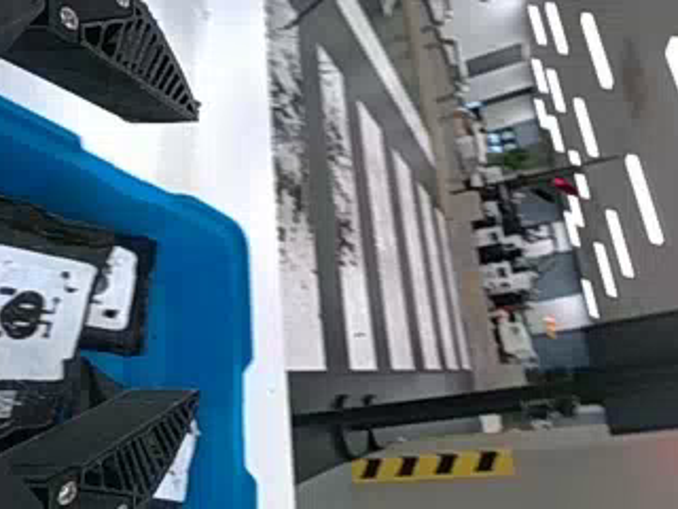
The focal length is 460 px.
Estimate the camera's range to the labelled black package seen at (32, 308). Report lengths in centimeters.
24.9 cm.
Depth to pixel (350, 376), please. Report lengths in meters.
2.514 m.
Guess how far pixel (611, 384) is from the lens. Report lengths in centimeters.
127.0 cm.
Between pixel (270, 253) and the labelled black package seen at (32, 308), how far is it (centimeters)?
34.7 cm.
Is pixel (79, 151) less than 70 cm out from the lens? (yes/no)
Yes.
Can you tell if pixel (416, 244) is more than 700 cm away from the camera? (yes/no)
No.
